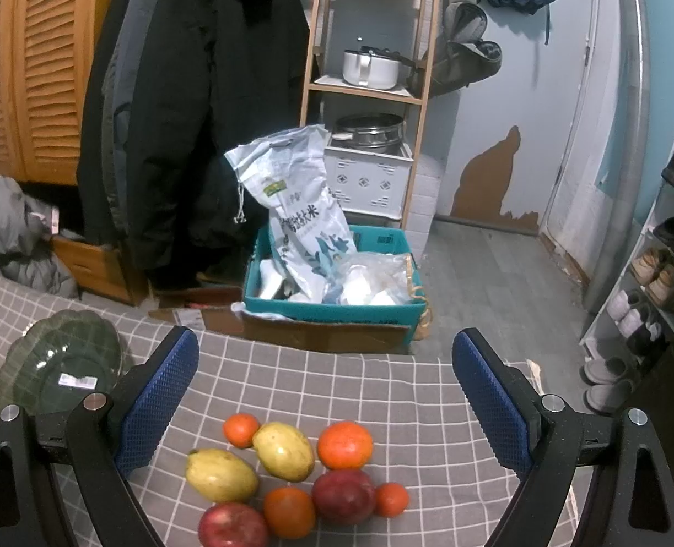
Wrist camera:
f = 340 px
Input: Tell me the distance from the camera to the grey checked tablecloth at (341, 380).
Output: About 46.8 cm.
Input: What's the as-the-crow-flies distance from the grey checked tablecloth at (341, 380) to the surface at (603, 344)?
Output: About 118.0 cm.
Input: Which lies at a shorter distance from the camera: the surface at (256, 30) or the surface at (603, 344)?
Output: The surface at (256, 30).
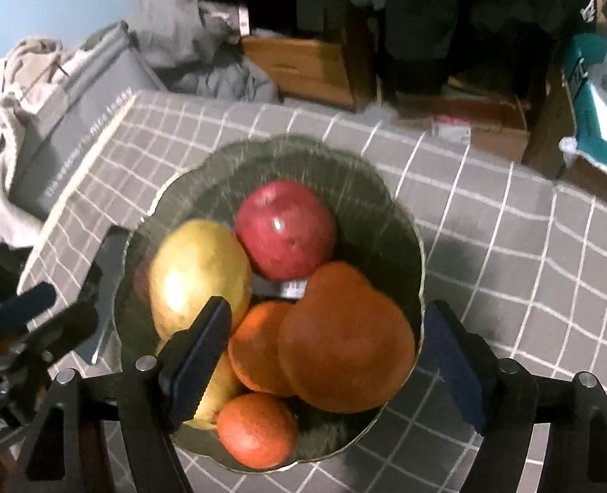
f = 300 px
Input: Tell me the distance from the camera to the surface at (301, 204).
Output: About 19.1 cm.
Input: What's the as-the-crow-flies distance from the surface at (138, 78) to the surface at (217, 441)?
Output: About 52.5 cm.
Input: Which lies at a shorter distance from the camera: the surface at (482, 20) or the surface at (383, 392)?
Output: The surface at (383, 392).
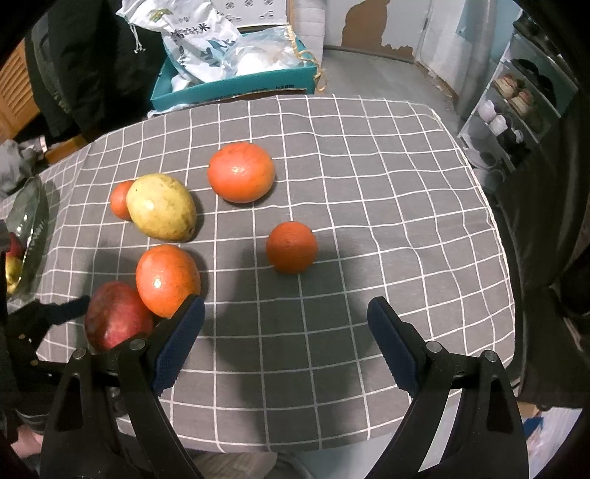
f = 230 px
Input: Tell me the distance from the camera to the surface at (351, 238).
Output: About 22.0 cm.
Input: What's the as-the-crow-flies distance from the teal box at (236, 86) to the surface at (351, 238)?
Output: About 37.3 cm.
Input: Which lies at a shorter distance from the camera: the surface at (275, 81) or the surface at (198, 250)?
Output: The surface at (198, 250).
